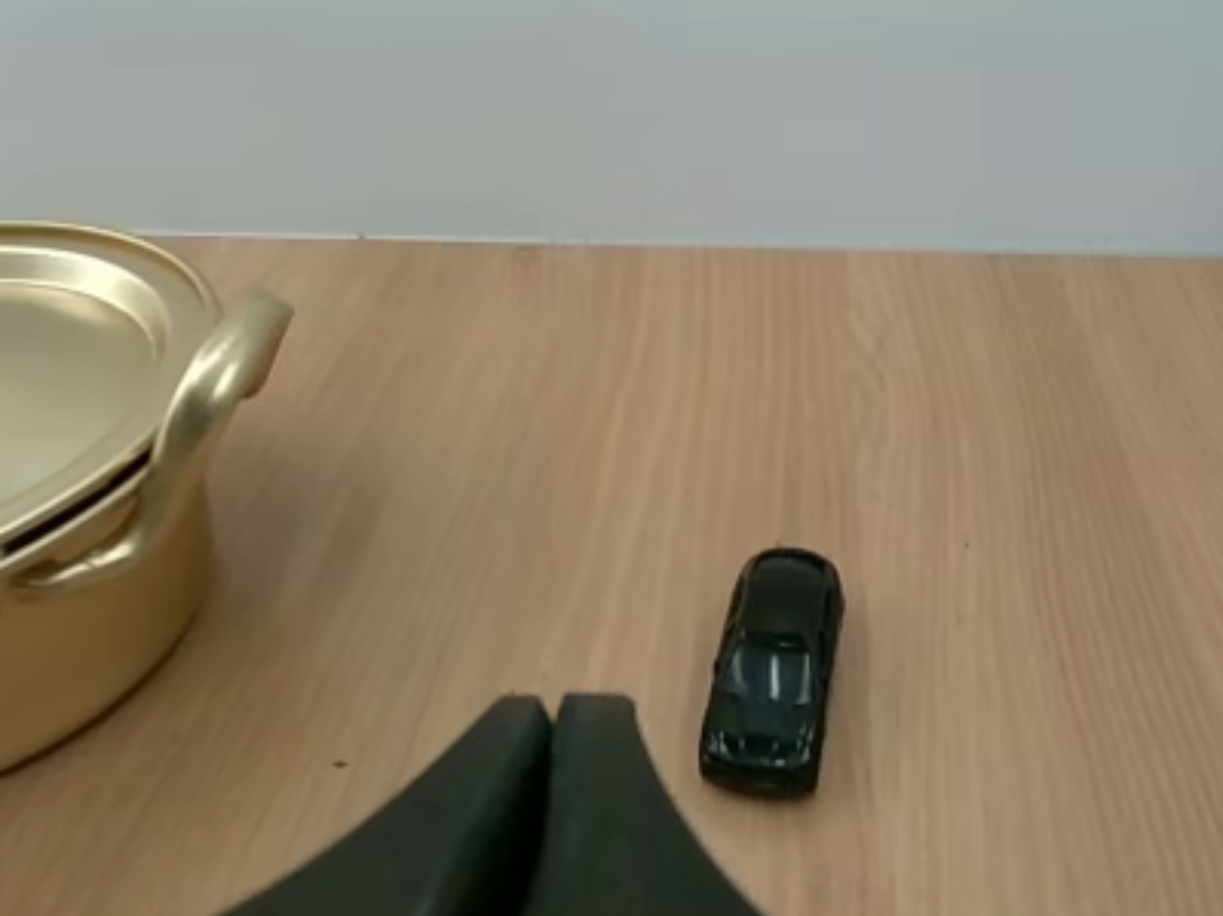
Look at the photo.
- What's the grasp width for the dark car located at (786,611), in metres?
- about 0.027 m
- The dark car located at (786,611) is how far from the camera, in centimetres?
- about 28.6 cm
